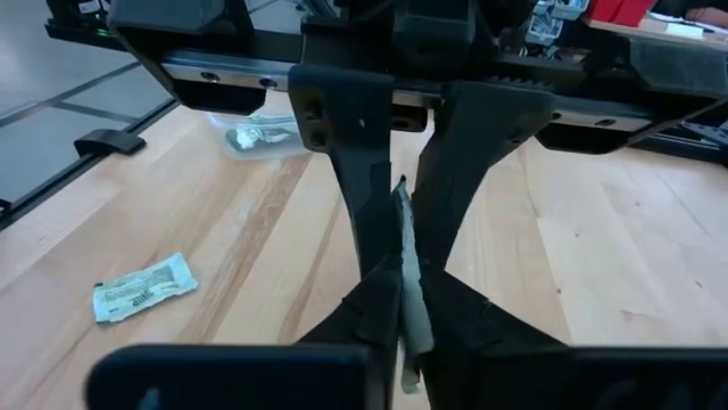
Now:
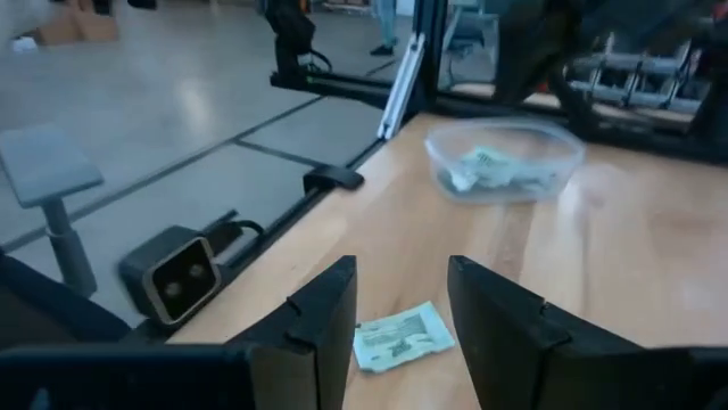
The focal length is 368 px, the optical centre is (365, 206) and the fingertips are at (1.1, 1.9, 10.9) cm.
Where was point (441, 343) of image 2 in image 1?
[185, 287]
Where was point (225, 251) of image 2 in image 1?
out of view
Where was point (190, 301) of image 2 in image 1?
out of view
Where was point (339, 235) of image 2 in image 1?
[105, 200]
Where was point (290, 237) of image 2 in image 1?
[44, 208]
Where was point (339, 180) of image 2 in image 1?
[115, 145]
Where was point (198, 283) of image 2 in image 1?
out of view
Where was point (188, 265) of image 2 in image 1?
out of view
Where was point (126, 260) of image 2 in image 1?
out of view
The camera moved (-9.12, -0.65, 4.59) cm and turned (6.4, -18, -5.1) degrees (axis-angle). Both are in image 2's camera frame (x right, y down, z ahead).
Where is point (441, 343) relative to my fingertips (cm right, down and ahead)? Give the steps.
Same point in image 1: (185, 287)
Lens distortion: small
With the camera's turn undone = (185, 287) rotated by (-6.4, 18, 5.1) degrees = (302, 311)
Parallax in x = 302 - 441 = -139 px
Pixels from centre = 302 - 365 = -63 px
Depth = (focal length * move right - pixels from centre * move ahead) / parallax = (368 * (-9.12) - (-63) * 4.59) / (-139) = (-3356.16 - (-289.17)) / (-139) = -3066.99 / (-139) = 22.1 cm
Right of the camera = (x - centre x) * depth / focal length = (441 - 365) * 22.1 / 368 = 4.6 cm
Down from the camera = (y - centre y) * depth / focal length = (343 - 206) * 22.1 / 368 = 8.2 cm
Offset = (right, down, depth) - fingertips = (4.6, 8.2, 22.1) - (1.1, 1.9, 10.9) = (3.5, 6.3, 11.2) cm
Between the fingers? no
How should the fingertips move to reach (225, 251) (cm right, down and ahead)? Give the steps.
Same point in image 1: out of view, so can't triangulate
Depth ≈ 25.4 cm
Right of the camera = (x - centre x) * depth / focal length = (225 - 365) * 25.4 / 368 = -9.7 cm
Down from the camera = (y - centre y) * depth / focal length = (251 - 206) * 25.4 / 368 = 3.1 cm
Offset = (right, down, depth) - fingertips = (-9.7, 3.1, 25.4) - (1.1, 1.9, 10.9) = (-10.8, 1.2, 14.5) cm
Between the fingers? no
